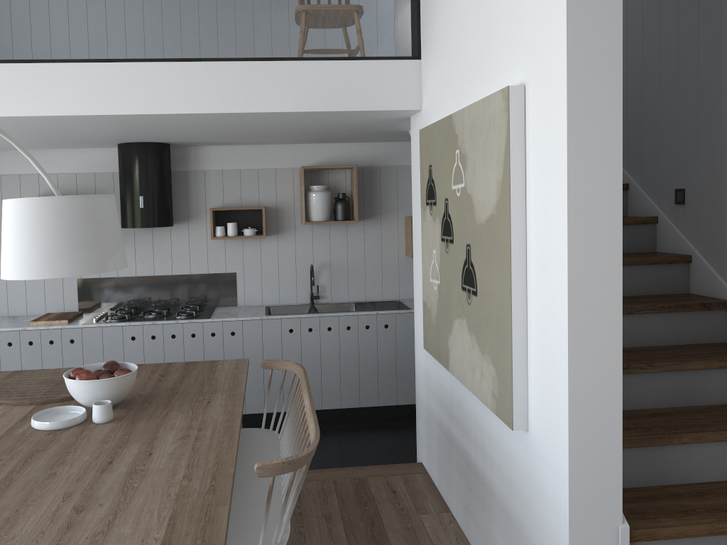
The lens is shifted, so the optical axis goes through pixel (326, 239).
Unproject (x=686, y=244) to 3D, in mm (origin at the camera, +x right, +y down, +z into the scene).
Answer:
(1810, 28, 3157)

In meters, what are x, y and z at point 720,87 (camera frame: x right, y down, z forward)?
(1.82, -0.70, 2.92)

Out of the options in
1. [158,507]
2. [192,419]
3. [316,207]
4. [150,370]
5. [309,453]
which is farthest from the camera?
[316,207]

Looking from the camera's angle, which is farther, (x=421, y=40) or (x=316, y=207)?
(x=316, y=207)

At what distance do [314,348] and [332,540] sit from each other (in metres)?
2.05

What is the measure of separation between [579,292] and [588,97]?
0.59m

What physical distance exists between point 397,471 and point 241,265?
2.37m

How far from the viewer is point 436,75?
3.29 meters

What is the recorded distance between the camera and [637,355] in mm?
2674

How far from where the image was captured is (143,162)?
4940 mm

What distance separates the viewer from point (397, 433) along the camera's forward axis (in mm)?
4769

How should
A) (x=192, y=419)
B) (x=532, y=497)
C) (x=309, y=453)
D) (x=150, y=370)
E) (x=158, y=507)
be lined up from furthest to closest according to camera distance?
(x=150, y=370)
(x=192, y=419)
(x=532, y=497)
(x=309, y=453)
(x=158, y=507)

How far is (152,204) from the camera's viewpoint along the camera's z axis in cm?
498

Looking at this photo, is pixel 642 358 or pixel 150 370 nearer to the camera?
pixel 642 358

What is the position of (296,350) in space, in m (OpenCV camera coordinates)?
(-0.24, 0.88, 4.98)

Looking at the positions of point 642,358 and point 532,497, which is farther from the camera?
point 642,358

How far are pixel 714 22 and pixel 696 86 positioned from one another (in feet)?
0.98

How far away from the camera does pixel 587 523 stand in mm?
1958

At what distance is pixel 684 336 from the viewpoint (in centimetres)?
286

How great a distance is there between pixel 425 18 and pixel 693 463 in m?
2.50

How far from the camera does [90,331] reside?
15.8 feet

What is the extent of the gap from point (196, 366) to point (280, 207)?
88.9 inches

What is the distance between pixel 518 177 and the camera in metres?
2.19
